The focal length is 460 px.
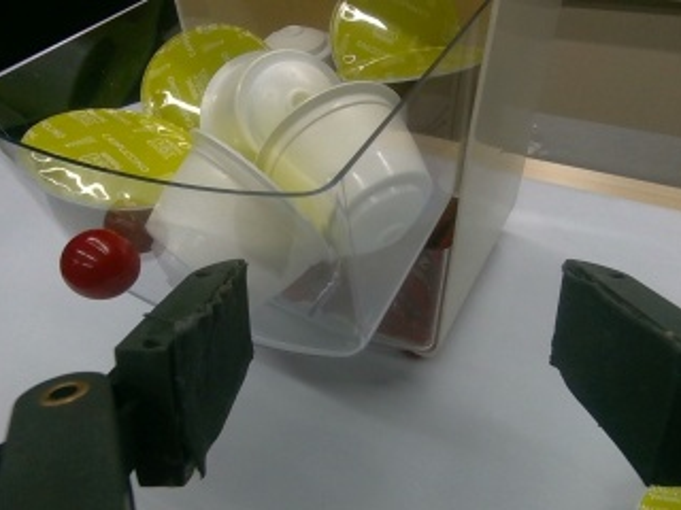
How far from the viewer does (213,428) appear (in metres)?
0.078

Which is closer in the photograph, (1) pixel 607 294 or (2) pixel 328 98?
(1) pixel 607 294

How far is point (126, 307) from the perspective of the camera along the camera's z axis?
272 mm

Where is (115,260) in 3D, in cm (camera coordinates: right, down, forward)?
(-5.4, 0.1, 11.3)

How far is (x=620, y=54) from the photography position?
1.288 metres

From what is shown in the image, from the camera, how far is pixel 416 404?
214 mm

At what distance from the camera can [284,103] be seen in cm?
13.3

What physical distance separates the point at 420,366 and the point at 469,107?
0.440 feet

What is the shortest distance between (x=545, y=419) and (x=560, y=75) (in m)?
1.479

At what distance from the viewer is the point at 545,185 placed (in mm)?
381

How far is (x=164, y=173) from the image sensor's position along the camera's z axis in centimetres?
14.3

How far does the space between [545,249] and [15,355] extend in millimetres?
319

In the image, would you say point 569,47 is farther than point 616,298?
Yes

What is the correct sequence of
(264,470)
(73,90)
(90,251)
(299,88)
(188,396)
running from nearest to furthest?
(188,396) < (90,251) < (299,88) < (73,90) < (264,470)

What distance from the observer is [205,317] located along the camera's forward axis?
2.98 inches

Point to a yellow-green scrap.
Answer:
(677, 496)

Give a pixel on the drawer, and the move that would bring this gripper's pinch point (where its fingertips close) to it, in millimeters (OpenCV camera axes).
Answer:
(443, 160), offset (20, -38, 40)

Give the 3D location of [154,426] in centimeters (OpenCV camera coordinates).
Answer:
(-2.7, 2.5, 6.8)

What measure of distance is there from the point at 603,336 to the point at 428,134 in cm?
8.0
